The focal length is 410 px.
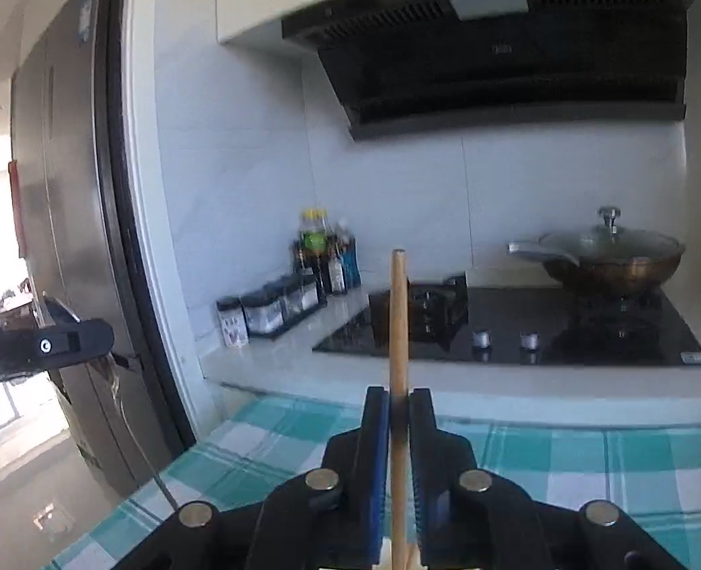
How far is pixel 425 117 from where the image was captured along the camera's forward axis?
972 millimetres

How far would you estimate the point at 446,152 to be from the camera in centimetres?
106.8

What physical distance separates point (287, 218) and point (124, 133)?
55.3cm

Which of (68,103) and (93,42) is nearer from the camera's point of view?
(93,42)

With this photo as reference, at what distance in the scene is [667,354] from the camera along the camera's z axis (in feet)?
1.764

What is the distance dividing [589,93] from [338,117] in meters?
0.730

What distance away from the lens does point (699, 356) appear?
0.494m

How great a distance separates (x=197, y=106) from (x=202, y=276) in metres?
0.391

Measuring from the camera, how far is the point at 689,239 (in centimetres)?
79.7

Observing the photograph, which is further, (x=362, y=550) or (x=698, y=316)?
(x=698, y=316)

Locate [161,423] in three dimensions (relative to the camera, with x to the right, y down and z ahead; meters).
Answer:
(-0.499, 0.354, 0.944)

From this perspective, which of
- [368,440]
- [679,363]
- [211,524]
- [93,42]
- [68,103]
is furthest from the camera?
[68,103]

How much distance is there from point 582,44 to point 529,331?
0.643 meters

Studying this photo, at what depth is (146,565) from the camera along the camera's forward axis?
56mm

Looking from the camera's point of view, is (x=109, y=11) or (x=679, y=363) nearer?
(x=679, y=363)

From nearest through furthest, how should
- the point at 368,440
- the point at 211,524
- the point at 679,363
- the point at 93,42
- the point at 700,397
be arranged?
1. the point at 211,524
2. the point at 368,440
3. the point at 700,397
4. the point at 679,363
5. the point at 93,42

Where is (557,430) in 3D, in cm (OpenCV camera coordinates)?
(29.9, 21.5, 52.0)

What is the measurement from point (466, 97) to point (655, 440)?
83.8cm

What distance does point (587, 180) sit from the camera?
0.907 m

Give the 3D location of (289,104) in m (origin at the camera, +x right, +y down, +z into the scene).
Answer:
(-0.193, -0.538, 1.142)

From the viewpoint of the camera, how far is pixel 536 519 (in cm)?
6.2

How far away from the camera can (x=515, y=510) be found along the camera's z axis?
0.215 feet

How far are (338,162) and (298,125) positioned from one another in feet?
0.568
